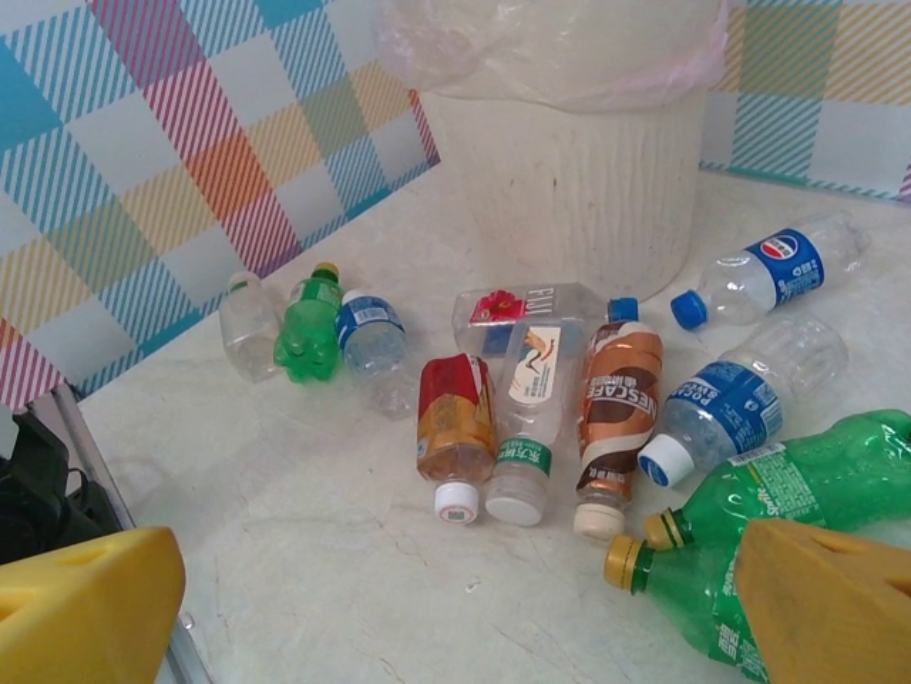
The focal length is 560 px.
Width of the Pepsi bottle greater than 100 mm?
No
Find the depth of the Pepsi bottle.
448 mm
